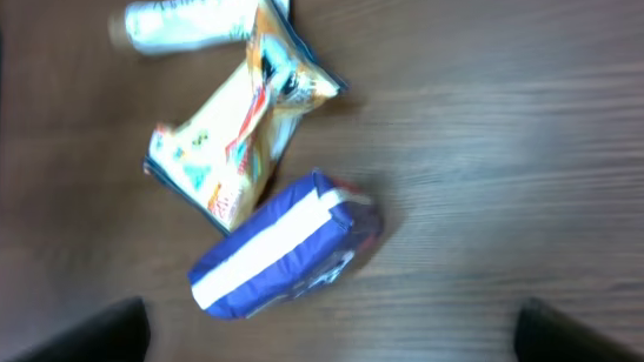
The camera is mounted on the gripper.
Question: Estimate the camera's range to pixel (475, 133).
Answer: approx. 32.9 cm

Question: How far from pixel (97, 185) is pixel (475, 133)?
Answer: approx. 45.7 cm

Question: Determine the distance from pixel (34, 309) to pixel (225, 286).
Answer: approx. 42.7 cm

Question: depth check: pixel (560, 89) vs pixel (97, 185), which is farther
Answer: pixel (97, 185)

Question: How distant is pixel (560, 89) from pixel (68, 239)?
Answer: approx. 58.9 cm

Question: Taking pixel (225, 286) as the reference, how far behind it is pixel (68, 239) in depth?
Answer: approx. 24.0 cm

